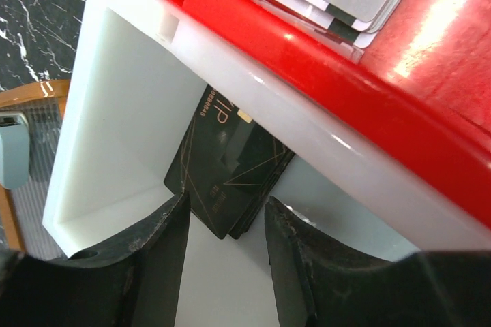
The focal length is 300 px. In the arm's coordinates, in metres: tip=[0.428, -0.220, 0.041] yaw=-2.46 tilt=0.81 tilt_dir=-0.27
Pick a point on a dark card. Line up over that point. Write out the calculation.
Dark card: at (230, 156)
Where the gripper would land: (239, 193)
Offset right in the picture ≈ -0.006 m
Offset up in the picture ≈ 0.020 m
Picture right, in the arm's axes = (cos(yaw), sin(yaw)) = (cos(-2.46), sin(-2.46)) = (-0.777, -0.630)
Picture up, in the arm's axes = (-sin(yaw), cos(yaw)) = (0.630, -0.777)
Move = offset right × picture right + offset up × picture up = -0.006 × (-0.777, -0.630) + 0.020 × (0.630, -0.777) = (0.017, -0.012) m
New position = tip + move = (0.428, -0.220) + (0.017, -0.012) = (0.445, -0.232) m
Distance to move = √(0.017² + (-0.012)²) = 0.021 m
Lined up already (within 0.02 m)? 0.021 ≥ 0.02, so no
